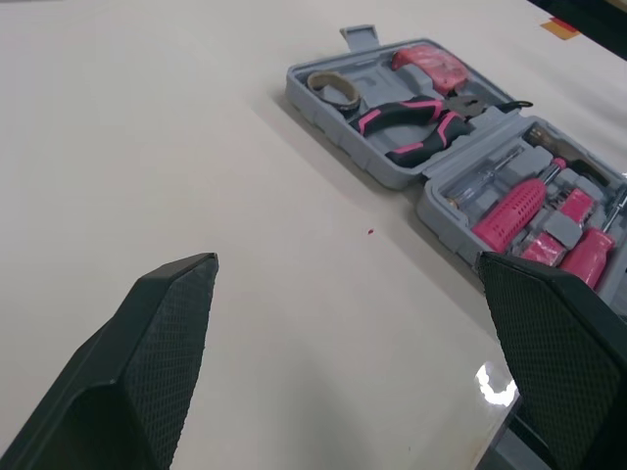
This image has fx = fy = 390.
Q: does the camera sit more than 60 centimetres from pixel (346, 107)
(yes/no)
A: no
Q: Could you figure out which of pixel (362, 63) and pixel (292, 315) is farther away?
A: pixel (362, 63)
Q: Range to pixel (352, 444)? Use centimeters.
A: about 14.9 centimetres
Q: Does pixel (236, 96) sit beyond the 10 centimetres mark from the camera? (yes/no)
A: yes
